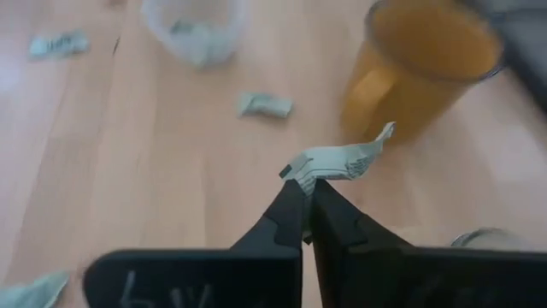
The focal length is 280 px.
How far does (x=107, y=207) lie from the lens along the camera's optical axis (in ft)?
0.748

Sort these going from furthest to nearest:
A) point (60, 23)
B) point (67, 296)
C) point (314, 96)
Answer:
1. point (60, 23)
2. point (314, 96)
3. point (67, 296)

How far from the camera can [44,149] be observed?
0.817 ft

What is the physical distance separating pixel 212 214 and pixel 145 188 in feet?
0.206

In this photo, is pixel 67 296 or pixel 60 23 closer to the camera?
pixel 67 296

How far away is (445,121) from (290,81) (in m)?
0.176

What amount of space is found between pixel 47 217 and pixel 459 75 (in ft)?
1.208

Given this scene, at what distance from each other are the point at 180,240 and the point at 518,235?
11.48 inches

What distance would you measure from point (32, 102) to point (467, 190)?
0.431 m

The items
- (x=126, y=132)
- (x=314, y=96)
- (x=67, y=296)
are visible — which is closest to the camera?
(x=67, y=296)

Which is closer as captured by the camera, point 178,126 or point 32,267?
point 32,267

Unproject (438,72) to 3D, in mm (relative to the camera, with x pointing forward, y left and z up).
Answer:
(271, -164, 81)

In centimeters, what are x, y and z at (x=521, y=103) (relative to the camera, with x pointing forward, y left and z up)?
(32.5, -29.4, 6.0)

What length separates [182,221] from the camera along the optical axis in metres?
0.228

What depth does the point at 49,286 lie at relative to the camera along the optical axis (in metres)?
0.197

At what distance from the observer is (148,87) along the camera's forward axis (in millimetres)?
293

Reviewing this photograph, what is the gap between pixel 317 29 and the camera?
1.192 ft

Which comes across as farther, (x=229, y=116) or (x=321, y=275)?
(x=229, y=116)

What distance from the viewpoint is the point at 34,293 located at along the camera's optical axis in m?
0.193

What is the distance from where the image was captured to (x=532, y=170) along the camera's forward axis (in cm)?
27.9

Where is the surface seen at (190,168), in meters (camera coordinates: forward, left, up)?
(0.252, 0.074, -0.012)

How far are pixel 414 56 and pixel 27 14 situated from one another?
44.9 centimetres

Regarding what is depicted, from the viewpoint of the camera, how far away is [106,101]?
280 mm
